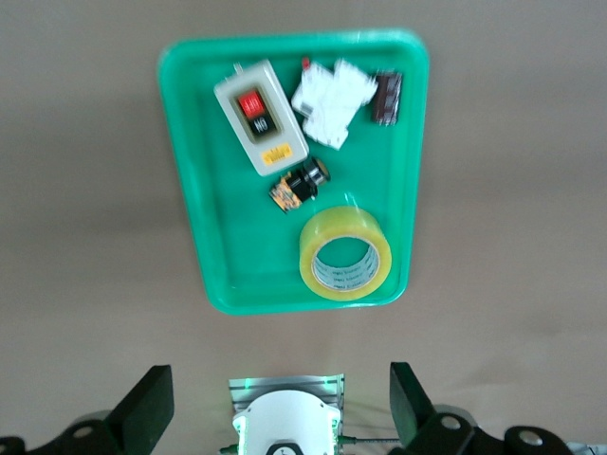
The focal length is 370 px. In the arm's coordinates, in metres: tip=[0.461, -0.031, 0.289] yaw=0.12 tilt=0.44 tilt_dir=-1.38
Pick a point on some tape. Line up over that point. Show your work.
Tape: pixel (353, 282)
Where the gripper would land: (286, 169)
Error right in the picture ≈ 0.076 m
Error up in the picture ≈ -0.159 m
Picture right, in the arm's axes = (cos(yaw), sin(yaw)) = (cos(0.12), sin(0.12)) = (0.993, 0.120)
Picture up, in the arm's axes = (-sin(yaw), cos(yaw)) = (-0.120, 0.993)
Move = error right * picture right + error up * picture up = 0.076 * (0.993, 0.120) + (-0.159) * (-0.120, 0.993) = (0.095, -0.149) m
Target = tip + move = (0.461, -0.031) + (0.095, -0.149) = (0.556, -0.180) m
Distance to move = sqrt(0.095^2 + (-0.149)^2) = 0.177 m
Lined up before the move (within 0.02 m)? 0.177 >= 0.02, so no
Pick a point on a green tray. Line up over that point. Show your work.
Green tray: pixel (245, 239)
Where the gripper would land: (286, 169)
Error right in the picture ≈ -0.059 m
Error up in the picture ≈ -0.109 m
Picture right, in the arm's axes = (cos(yaw), sin(yaw)) = (cos(0.12), sin(0.12)) = (0.993, 0.120)
Picture up, in the arm's axes = (-sin(yaw), cos(yaw)) = (-0.120, 0.993)
Move = error right * picture right + error up * picture up = -0.059 * (0.993, 0.120) + (-0.109) * (-0.120, 0.993) = (-0.046, -0.115) m
Target = tip + move = (0.461, -0.031) + (-0.046, -0.115) = (0.415, -0.146) m
Distance to move = sqrt((-0.046)^2 + (-0.115)^2) = 0.124 m
Lined up before the move (within 0.02 m)? 0.124 >= 0.02, so no
